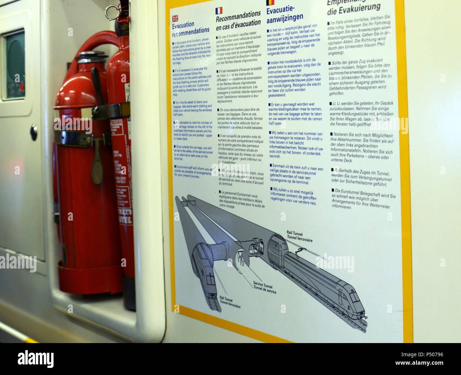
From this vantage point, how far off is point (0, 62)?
About 177.6cm

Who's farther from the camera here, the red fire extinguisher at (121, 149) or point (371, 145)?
The red fire extinguisher at (121, 149)

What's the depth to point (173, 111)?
About 133.3cm

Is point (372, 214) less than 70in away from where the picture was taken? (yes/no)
Yes

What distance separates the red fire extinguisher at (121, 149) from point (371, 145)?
About 55.2cm

